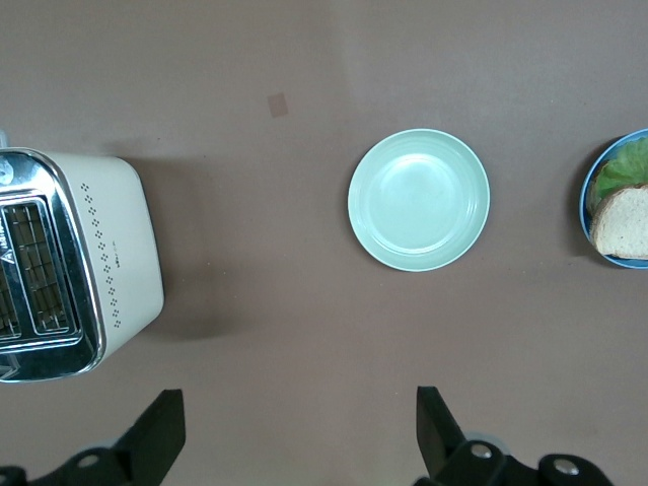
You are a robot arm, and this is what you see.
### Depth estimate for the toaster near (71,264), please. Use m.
~0.410 meters

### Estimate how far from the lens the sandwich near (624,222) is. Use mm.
~520 millimeters

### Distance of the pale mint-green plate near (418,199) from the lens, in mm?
~567 millimeters

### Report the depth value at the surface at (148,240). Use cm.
~55.0 centimeters

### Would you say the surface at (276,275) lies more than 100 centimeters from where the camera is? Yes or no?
No

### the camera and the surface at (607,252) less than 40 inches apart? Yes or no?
Yes

